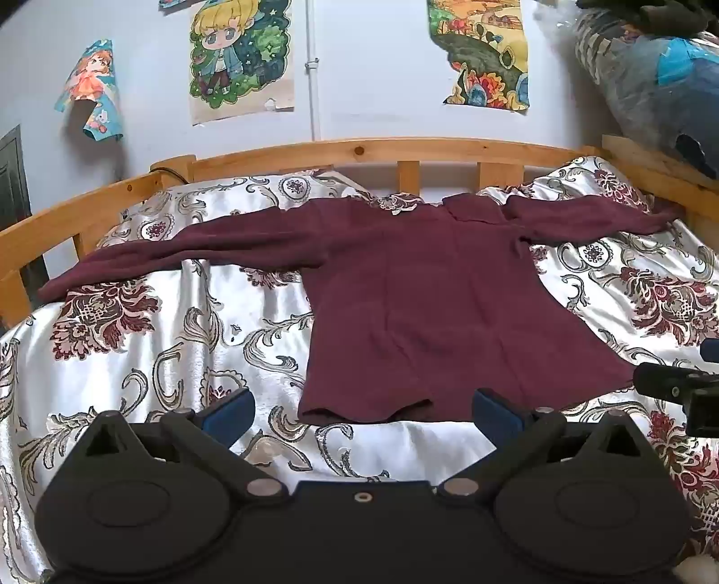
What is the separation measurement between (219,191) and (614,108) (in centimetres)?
85.7

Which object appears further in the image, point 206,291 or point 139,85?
point 139,85

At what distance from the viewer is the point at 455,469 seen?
0.209 meters

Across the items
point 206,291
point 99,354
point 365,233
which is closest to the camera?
point 99,354

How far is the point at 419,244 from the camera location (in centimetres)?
51.7

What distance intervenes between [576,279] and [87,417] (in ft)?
1.958

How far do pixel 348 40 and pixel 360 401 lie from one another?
29.36 inches

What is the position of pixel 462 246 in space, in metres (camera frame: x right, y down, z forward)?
(0.153, -0.098, 0.499)

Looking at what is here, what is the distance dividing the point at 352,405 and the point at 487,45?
832 millimetres

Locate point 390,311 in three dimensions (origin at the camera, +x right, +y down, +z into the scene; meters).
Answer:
(0.031, 0.002, 0.380)

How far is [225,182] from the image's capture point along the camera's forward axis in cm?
54.0

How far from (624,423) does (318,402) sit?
20.5 centimetres

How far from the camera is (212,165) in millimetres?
627

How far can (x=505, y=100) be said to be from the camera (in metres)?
0.647

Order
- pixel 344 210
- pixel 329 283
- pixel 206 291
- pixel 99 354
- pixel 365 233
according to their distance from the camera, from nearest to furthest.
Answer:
pixel 99 354, pixel 206 291, pixel 329 283, pixel 365 233, pixel 344 210

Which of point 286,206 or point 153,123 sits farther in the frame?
point 153,123

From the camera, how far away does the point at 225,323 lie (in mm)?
348

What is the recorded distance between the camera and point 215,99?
0.608 meters

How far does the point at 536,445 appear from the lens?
0.071 meters

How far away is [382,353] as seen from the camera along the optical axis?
316 millimetres

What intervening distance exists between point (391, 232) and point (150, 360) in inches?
16.19

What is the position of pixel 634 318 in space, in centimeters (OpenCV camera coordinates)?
(36.3, 1.2, 34.2)

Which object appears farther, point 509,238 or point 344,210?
point 344,210
